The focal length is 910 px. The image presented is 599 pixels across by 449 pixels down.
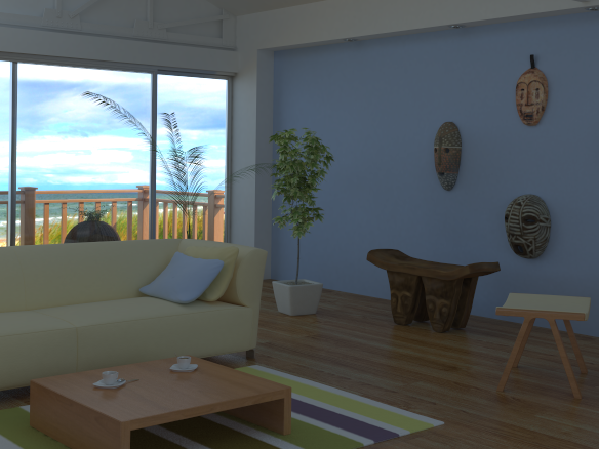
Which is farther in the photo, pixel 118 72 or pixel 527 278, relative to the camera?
pixel 118 72

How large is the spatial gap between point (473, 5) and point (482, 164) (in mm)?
1186

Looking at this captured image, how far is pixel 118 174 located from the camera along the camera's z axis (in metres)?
8.17

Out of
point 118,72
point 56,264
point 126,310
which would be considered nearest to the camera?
point 126,310

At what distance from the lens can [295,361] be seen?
5344 millimetres

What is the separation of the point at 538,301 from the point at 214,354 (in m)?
1.82

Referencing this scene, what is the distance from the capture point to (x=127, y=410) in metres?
3.55

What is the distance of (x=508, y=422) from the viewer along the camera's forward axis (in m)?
4.13

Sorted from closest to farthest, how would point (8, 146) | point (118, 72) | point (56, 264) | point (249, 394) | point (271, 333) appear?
point (249, 394)
point (56, 264)
point (271, 333)
point (8, 146)
point (118, 72)

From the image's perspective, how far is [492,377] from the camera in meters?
4.97

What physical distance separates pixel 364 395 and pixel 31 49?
4.48m

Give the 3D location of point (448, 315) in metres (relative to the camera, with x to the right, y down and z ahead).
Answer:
(1.01, 0.61, 6.15)

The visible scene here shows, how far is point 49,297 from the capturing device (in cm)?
517

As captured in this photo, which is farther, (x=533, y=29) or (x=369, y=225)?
(x=369, y=225)

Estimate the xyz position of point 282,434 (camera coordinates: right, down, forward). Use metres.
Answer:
(-0.07, 0.88, 3.91)

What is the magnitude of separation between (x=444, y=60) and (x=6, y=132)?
3599mm

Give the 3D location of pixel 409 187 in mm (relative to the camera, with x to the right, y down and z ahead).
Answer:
(901, -306, 7392)

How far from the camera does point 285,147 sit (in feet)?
21.7

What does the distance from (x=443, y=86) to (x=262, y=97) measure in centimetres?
219

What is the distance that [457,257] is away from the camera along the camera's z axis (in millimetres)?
7030

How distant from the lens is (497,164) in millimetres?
6684

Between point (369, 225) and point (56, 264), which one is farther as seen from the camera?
point (369, 225)

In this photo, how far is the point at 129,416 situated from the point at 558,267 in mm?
3774
